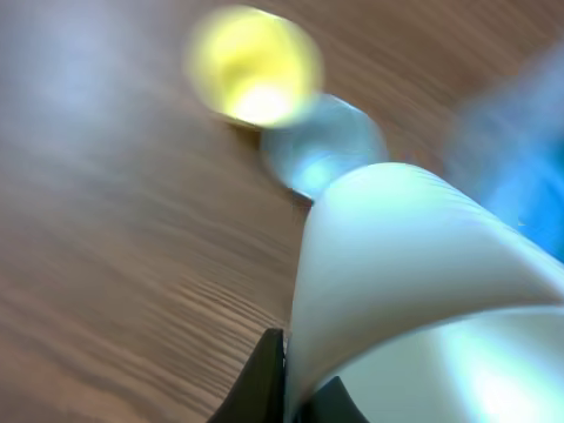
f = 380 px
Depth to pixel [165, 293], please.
338 millimeters
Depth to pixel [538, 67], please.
409 millimeters
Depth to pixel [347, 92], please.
364 millimeters
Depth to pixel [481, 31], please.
392 millimeters
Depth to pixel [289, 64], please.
276 millimeters
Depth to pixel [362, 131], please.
369 millimeters
